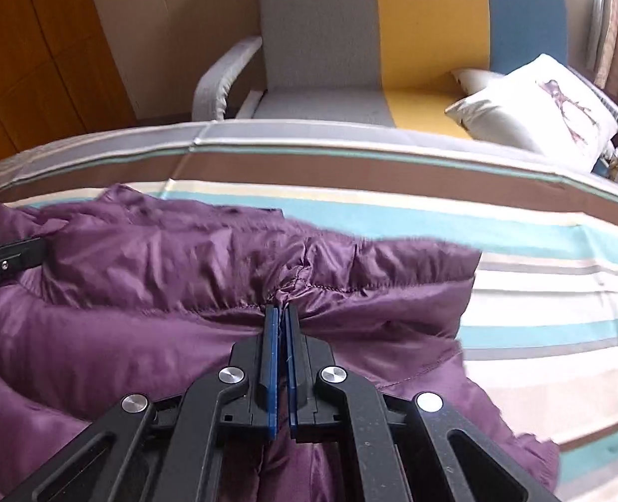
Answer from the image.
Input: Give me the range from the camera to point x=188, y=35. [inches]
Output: 41.8 inches
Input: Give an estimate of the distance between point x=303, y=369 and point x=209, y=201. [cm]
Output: 22.4 centimeters
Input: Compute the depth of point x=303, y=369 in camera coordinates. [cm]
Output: 8.4 centimeters
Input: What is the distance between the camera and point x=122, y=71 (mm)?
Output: 1203 millimeters
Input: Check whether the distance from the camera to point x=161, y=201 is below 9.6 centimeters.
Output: No
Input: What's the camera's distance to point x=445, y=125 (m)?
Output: 0.653 meters
